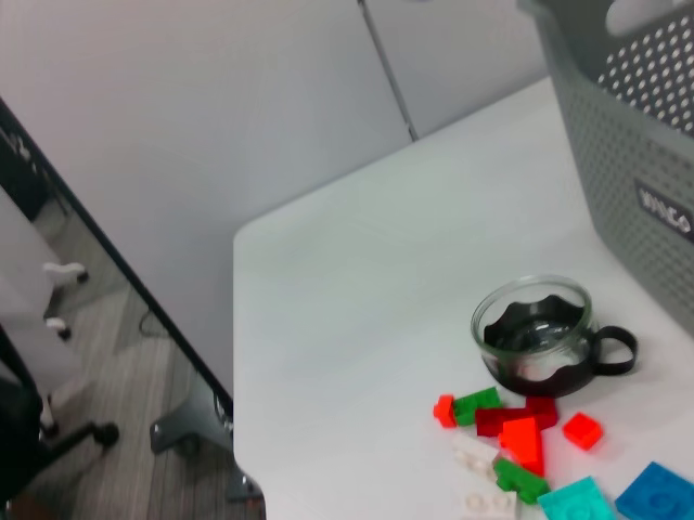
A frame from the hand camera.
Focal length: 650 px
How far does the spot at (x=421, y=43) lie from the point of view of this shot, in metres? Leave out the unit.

0.742

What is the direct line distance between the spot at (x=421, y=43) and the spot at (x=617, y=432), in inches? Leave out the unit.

19.8

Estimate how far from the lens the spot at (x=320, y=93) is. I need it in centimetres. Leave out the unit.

75.4

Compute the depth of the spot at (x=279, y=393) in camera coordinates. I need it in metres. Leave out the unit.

0.539

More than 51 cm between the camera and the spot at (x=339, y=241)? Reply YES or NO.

YES

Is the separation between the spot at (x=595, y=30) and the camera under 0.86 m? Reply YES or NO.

YES

